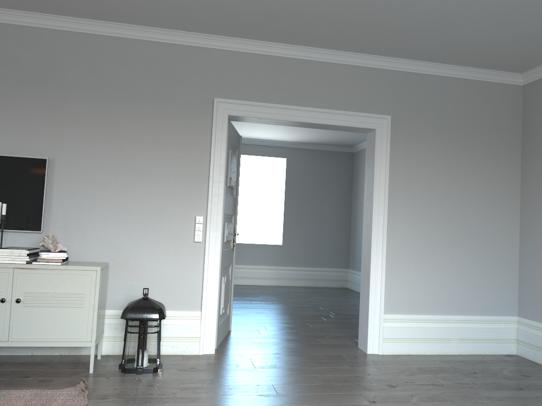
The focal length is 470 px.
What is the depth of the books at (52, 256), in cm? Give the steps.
Edge pixels: (39, 256), (67, 256)
Physical size ≈ 21.1 cm
Size in pixels = 67 − 39 = 28 px
Distance = focal length × physical size ÷ size in pixels = 470 × 21.1 ÷ 28 = 354.2 cm
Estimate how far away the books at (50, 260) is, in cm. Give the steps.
Edge pixels: (36, 260), (67, 260)
Physical size ≈ 23.0 cm
Size in pixels = 67 − 36 = 31 px
Distance = focal length × physical size ÷ size in pixels = 470 × 23.0 ÷ 31 = 348.7 cm
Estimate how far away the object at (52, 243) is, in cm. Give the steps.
Edge pixels: (43, 238), (67, 251)
Physical size ≈ 20.1 cm
Size in pixels = √((67 − 43)² + (251 − 238)²) = 27 px
Distance = focal length × physical size ÷ size in pixels = 470 × 20.1 ÷ 27 = 349.9 cm
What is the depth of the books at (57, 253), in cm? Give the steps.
Edge pixels: (39, 252), (67, 252)
Physical size ≈ 20.7 cm
Size in pixels = 67 − 39 = 28 px
Distance = focal length × physical size ÷ size in pixels = 470 × 20.7 ÷ 28 = 347.5 cm
